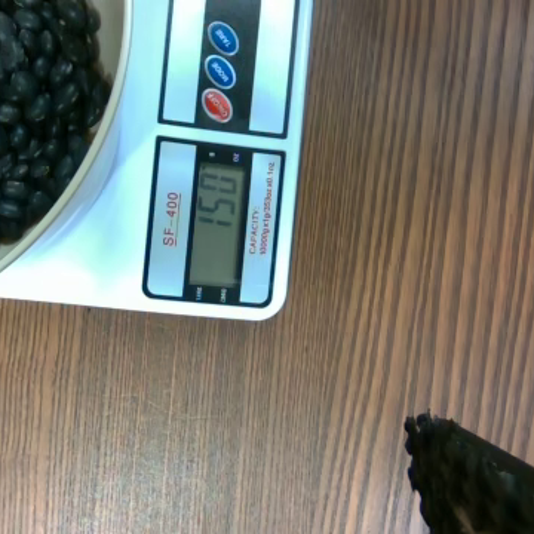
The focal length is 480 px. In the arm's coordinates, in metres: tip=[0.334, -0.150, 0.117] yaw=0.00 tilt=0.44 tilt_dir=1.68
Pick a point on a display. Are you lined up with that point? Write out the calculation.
Display: at (217, 208)
Where the gripper would land: (211, 338)
Offset right in the image ≈ 0.002 m
Offset up in the image ≈ 0.057 m
Image right, in the arm's axes = (cos(yaw), sin(yaw)) = (cos(0.00), sin(0.00)) = (1.000, 0.000)
Image up, in the arm's axes = (-sin(yaw), cos(yaw)) = (0.000, 1.000)
Move = offset right × image right + offset up × image up = 0.002 × (1.000, 0.000) + 0.057 × (0.000, 1.000) = (0.002, 0.057) m
Goal = tip + move = (0.334, -0.150) + (0.002, 0.057) = (0.336, -0.093) m
Length of the move = √(0.002² + 0.057²) = 0.057 m
Lined up (within 0.02 m)? 0.057 ≥ 0.02, so no
